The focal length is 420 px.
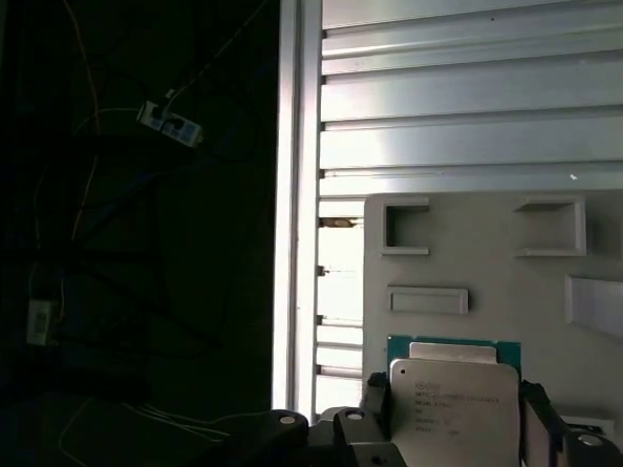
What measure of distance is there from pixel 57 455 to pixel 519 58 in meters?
1.500

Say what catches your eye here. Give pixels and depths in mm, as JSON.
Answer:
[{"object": "cpu", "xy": [456, 421], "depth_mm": 131}, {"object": "ribbed metal table", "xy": [472, 105], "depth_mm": 316}]

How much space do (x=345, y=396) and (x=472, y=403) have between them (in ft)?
0.673

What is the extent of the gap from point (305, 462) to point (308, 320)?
0.751 feet

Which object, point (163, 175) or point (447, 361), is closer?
point (447, 361)

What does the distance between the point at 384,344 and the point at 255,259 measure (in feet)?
2.680

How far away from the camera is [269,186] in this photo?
1.110 metres

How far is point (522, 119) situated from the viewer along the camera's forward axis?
1.010ft

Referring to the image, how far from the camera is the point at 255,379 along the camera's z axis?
1076 millimetres

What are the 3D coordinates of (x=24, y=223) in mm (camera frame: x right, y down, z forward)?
(-919, -34, 1298)

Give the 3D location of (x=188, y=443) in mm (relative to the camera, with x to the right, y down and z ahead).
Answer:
(-335, 571, 1108)

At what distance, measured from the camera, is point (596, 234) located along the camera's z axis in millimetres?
287

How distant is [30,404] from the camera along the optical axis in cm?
123.6

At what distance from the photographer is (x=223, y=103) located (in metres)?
1.163

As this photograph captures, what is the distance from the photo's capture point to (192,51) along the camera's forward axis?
1198 millimetres

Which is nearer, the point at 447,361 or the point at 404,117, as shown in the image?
the point at 447,361

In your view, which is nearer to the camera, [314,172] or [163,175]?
[314,172]

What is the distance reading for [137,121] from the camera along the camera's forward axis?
1220 millimetres
